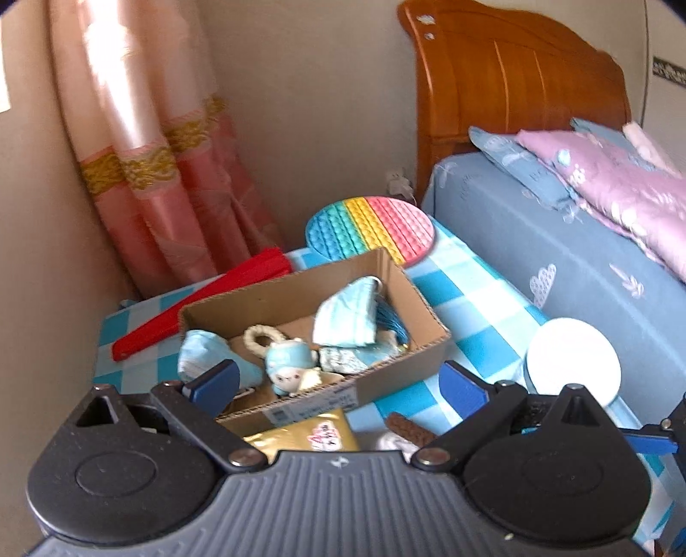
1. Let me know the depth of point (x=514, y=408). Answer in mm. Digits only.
75
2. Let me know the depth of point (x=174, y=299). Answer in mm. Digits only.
418
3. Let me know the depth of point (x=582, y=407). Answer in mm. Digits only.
69
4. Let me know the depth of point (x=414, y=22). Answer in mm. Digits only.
758
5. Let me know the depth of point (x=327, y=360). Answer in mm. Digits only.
297
